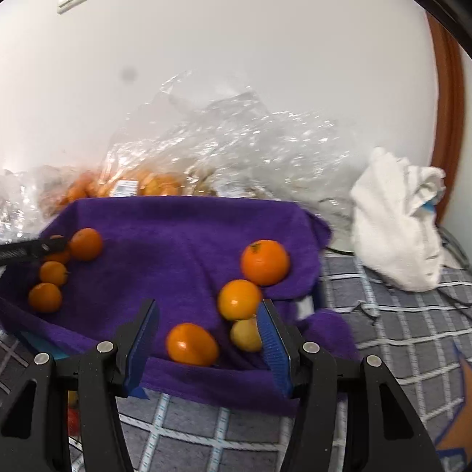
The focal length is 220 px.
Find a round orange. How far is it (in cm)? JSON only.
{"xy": [239, 298], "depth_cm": 16.3}
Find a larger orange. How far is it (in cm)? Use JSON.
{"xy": [264, 262], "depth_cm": 18.4}
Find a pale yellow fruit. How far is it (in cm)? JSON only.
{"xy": [245, 335], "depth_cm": 14.4}
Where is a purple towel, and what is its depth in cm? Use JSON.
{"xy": [182, 232], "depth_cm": 27.3}
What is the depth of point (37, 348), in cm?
15.4
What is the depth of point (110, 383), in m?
0.058
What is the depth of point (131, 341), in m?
0.076
